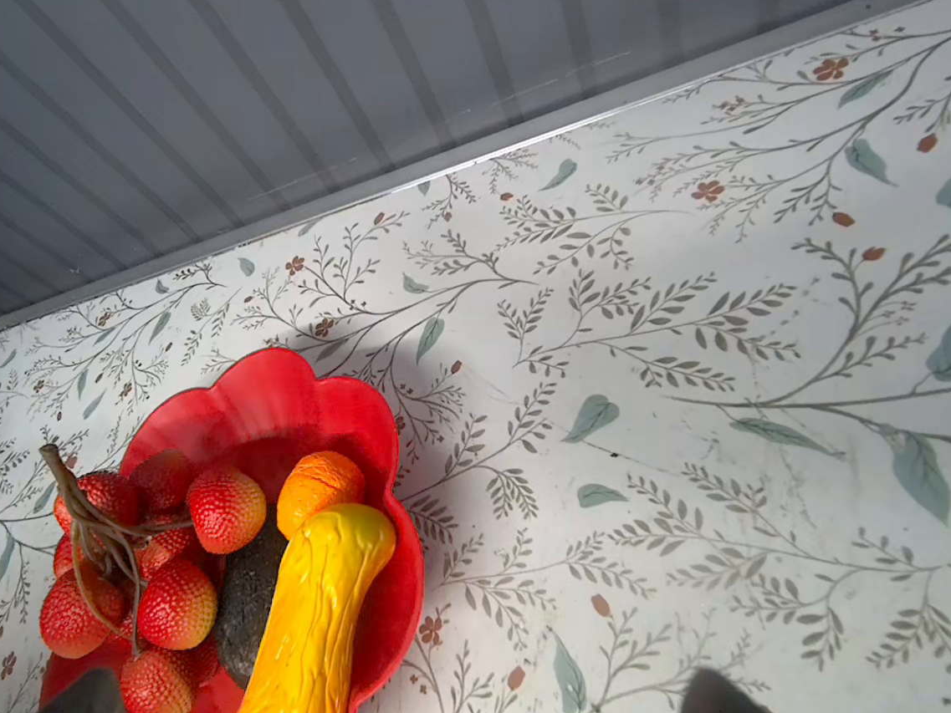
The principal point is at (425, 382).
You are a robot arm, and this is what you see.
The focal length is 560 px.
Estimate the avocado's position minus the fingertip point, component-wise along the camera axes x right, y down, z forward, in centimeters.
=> -7.6, 3.9, 20.1
